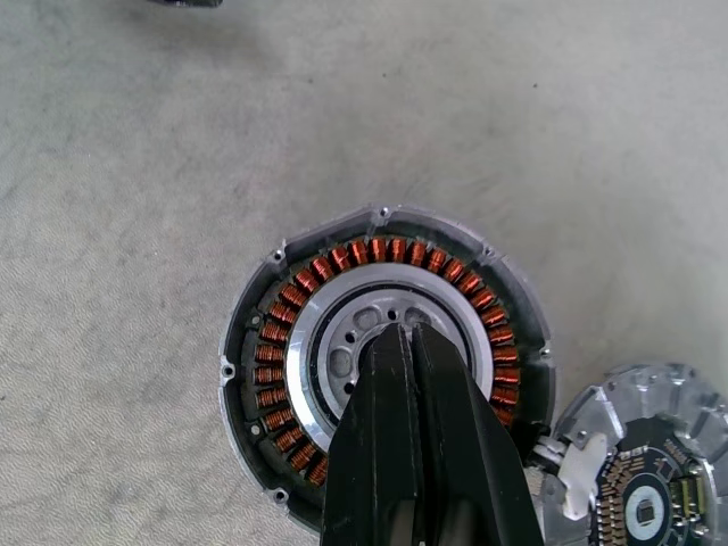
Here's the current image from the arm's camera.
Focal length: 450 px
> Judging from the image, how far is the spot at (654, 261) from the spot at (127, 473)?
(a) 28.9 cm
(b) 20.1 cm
(b)
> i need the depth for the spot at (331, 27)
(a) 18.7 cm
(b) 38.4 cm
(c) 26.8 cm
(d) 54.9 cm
(a)
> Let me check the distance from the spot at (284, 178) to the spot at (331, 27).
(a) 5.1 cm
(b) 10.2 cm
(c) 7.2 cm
(c)
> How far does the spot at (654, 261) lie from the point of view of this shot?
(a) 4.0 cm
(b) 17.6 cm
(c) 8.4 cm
(b)
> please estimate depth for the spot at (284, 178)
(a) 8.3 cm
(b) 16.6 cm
(b)
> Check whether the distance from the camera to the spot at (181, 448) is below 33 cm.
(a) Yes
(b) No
(a)
